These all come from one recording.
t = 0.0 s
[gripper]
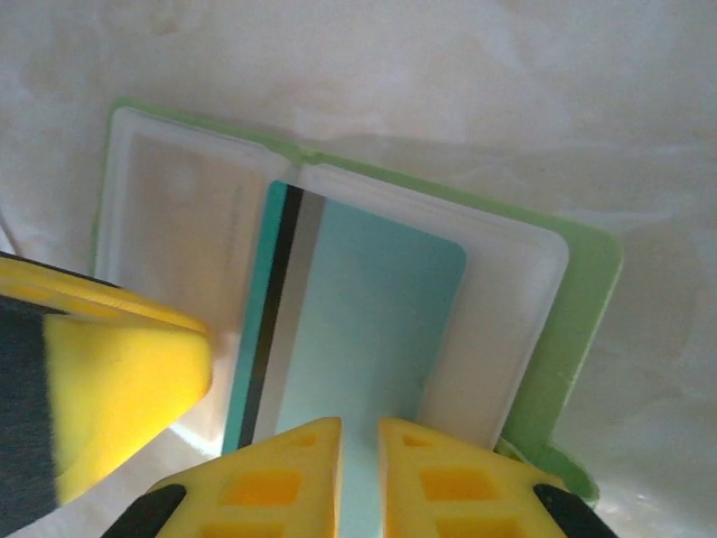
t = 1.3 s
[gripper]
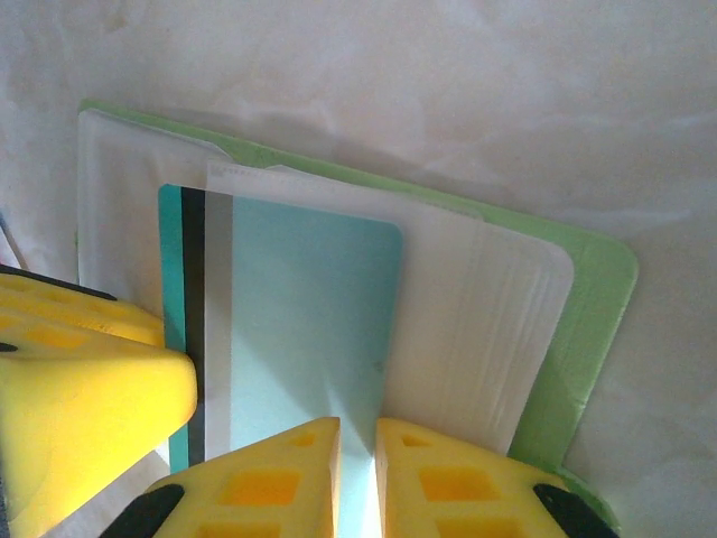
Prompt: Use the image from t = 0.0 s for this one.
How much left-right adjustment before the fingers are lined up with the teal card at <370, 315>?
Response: 2 millimeters to the right

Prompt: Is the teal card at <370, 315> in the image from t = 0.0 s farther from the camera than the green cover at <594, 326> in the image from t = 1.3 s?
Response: yes

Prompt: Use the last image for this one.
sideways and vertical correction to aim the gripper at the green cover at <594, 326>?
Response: 36 millimeters to the right, 35 millimeters up

